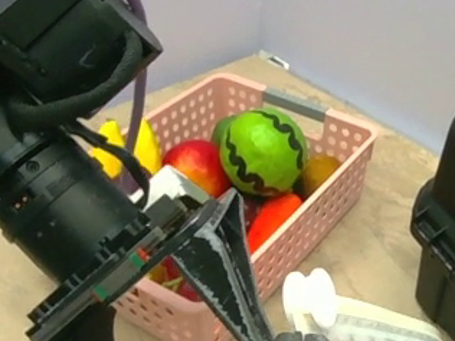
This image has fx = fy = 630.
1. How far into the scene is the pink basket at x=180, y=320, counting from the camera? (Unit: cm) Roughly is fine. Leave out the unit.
46
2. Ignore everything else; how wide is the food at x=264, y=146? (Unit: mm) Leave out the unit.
81
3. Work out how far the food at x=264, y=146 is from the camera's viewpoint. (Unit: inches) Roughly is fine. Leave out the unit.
22
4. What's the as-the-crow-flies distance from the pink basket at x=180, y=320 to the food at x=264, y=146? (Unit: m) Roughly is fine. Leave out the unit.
0.17
